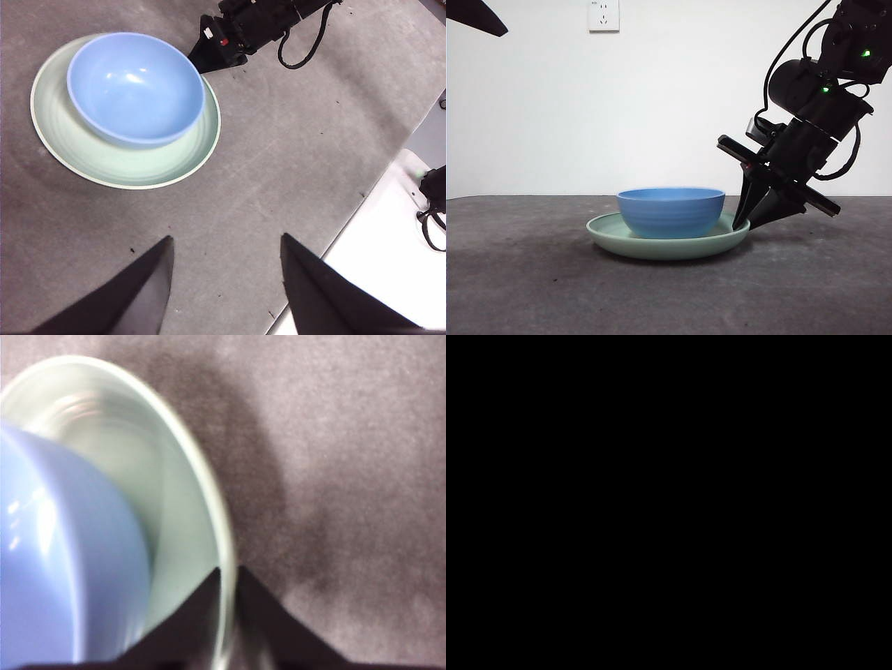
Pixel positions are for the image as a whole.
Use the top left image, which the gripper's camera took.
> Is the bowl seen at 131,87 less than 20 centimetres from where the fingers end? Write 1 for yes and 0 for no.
0
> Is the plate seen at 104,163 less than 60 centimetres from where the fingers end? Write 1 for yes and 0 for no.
1
